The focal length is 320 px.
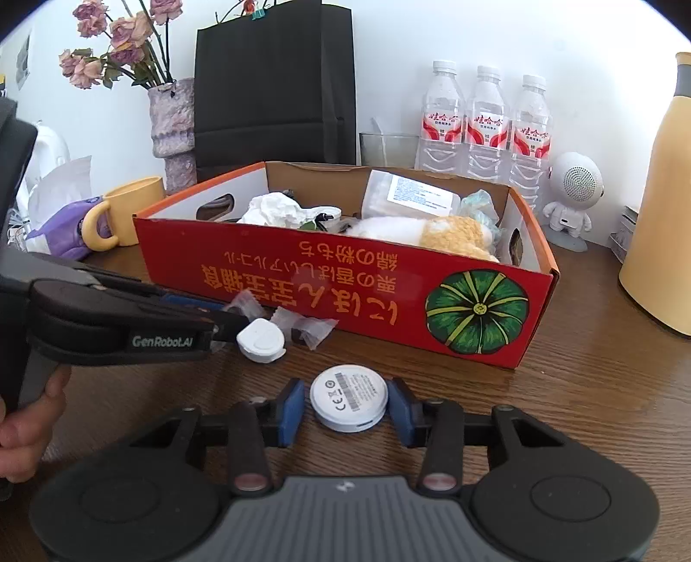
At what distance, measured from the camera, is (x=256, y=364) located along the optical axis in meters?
0.192

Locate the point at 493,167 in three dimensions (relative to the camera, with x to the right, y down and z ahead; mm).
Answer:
(198, -194, 369)

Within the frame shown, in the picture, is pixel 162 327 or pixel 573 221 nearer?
pixel 162 327

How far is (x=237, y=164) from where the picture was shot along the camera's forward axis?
1.485ft

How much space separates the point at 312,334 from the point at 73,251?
0.385 meters

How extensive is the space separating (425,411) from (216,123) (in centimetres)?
52.4

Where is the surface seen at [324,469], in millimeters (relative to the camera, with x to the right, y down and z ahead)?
(-10, 73, 137)

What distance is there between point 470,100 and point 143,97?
74.7 cm

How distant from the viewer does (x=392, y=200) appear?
261mm

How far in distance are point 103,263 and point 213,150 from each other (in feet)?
0.848

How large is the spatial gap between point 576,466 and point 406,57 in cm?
52.2

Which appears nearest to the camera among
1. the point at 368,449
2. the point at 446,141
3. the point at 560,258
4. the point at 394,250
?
the point at 368,449

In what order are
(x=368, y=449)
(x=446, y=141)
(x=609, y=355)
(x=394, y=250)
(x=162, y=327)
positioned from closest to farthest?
(x=162, y=327)
(x=368, y=449)
(x=394, y=250)
(x=609, y=355)
(x=446, y=141)

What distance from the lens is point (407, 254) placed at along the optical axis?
166mm

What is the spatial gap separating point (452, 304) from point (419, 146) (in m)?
0.320

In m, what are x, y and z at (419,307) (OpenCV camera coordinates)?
(0.042, -0.002, 0.183)

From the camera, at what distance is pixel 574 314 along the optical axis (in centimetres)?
23.5

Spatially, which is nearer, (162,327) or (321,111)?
(162,327)

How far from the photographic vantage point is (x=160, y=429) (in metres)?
0.074

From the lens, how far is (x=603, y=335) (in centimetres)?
21.0

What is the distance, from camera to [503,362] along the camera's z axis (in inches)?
7.20

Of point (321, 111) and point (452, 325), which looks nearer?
point (452, 325)

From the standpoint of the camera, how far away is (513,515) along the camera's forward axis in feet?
0.139
